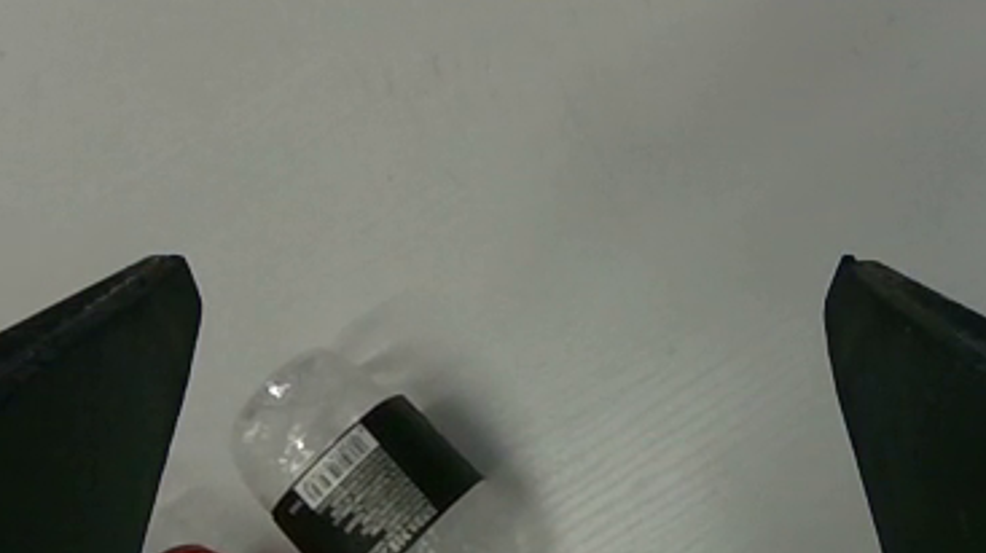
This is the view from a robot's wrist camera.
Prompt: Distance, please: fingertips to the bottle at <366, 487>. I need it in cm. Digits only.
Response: 22.1

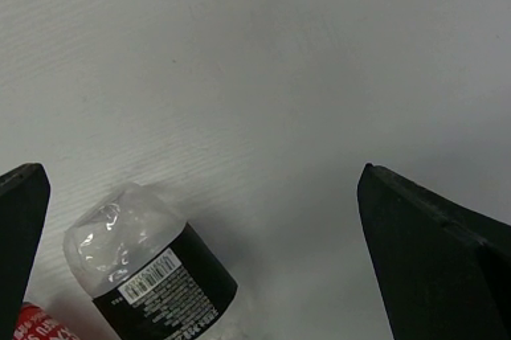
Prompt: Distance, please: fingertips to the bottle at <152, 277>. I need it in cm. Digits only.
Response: 11.0

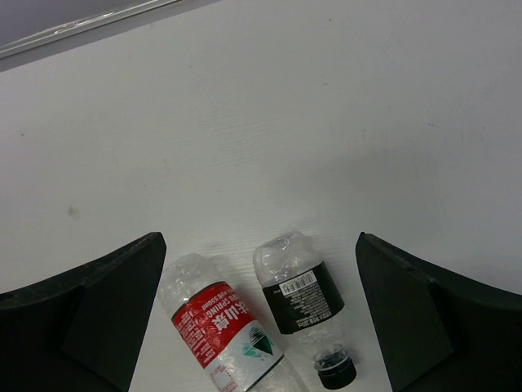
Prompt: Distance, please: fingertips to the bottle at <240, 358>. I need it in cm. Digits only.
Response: 15.8

